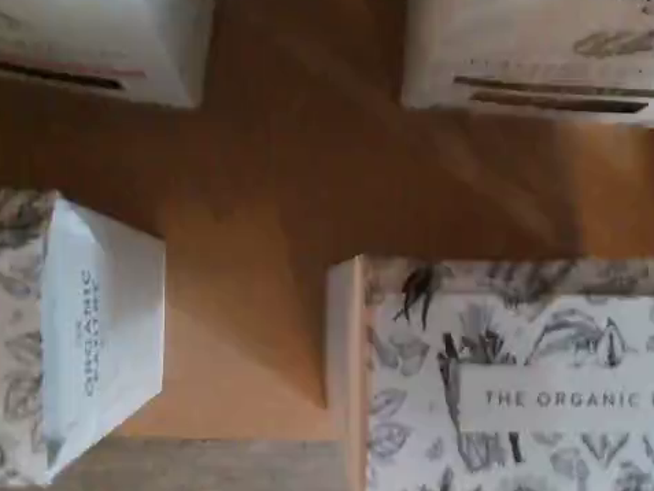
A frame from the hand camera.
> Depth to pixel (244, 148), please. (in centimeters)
Around 36.8 cm
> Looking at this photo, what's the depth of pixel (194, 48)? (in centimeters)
Around 32.8 cm
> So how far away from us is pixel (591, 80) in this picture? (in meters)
Around 0.307 m
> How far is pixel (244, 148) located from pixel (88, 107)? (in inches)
Around 2.7 in
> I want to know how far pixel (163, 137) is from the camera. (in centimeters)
Around 36.6 cm
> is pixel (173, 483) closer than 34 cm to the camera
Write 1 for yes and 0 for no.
0
